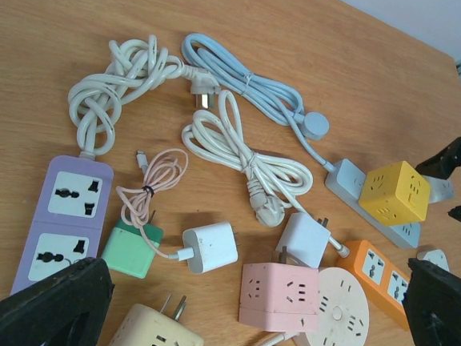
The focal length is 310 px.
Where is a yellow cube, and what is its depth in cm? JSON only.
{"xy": [395, 192], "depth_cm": 37.3}
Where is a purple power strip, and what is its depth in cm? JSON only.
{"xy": [65, 234], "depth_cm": 24.0}
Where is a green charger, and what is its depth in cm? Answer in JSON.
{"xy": [126, 254], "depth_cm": 26.1}
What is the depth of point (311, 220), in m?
0.366
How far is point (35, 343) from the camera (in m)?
0.065
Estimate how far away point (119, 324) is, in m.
0.265
